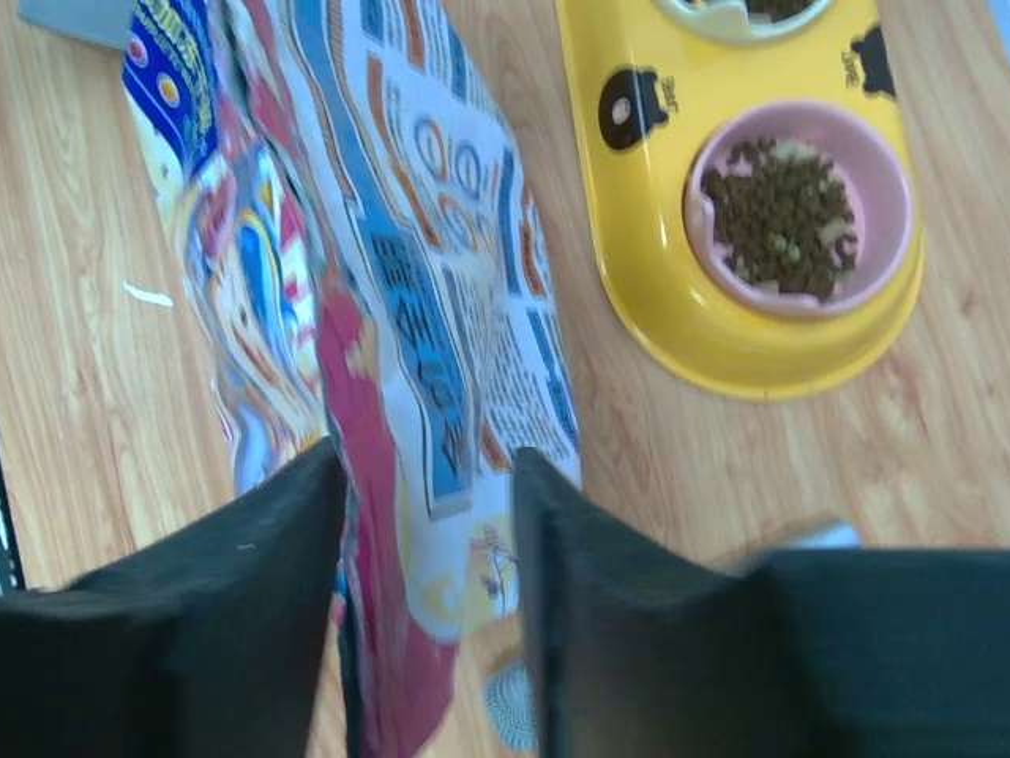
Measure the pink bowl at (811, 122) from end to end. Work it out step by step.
Real size ≈ 13.3 cm
Opposite edges: (684, 209), (912, 209)
Size in pixels = 912 - 684 = 228 px
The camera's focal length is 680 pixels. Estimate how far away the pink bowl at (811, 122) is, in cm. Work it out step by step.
Depth = focal length × real size / size in pixels = 680 × 13.3 / 228 = 39.7 cm
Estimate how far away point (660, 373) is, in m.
0.42
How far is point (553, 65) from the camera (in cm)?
45.0
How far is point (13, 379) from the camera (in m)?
0.42
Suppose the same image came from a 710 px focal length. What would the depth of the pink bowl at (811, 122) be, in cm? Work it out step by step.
Depth = focal length × real size / size in pixels = 710 × 13.3 / 228 = 41.4 cm
